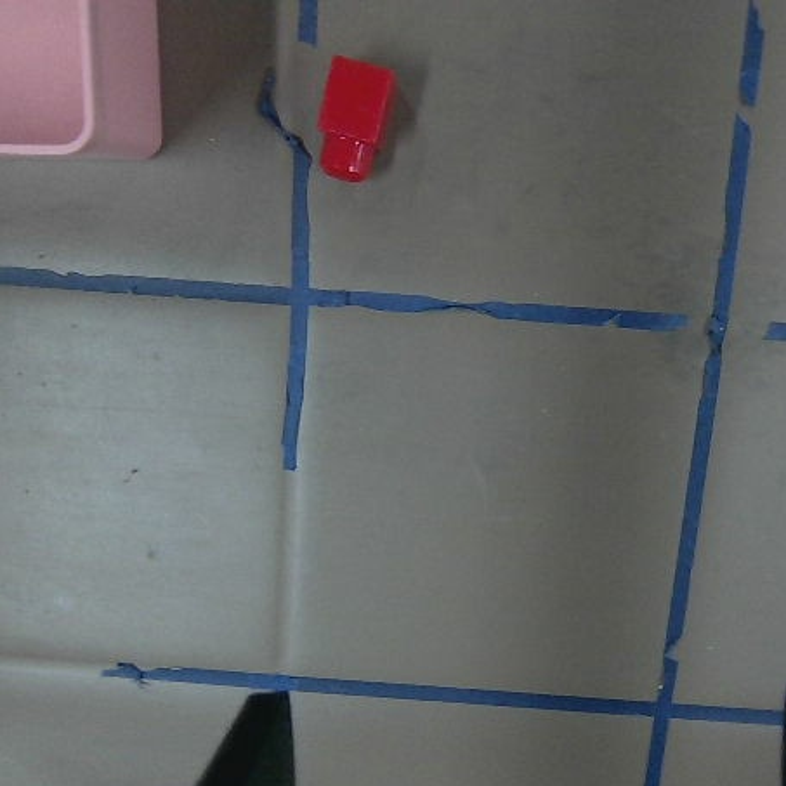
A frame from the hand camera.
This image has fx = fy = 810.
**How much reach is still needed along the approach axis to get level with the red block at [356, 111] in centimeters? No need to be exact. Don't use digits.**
Twenty-seven centimetres

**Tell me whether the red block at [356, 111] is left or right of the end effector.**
Left

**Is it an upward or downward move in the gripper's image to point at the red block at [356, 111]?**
Up

